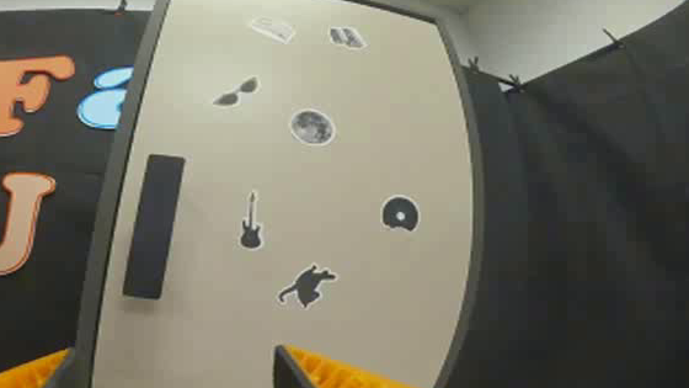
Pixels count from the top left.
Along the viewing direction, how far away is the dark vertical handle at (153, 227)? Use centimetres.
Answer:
29.4 centimetres
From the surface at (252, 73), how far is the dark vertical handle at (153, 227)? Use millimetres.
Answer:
213 millimetres
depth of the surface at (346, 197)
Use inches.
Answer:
15.5 inches
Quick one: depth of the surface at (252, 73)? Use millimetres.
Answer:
391 millimetres
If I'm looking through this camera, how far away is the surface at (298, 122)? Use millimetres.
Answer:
397 millimetres
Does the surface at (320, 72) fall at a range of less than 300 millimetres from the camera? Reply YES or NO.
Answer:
NO
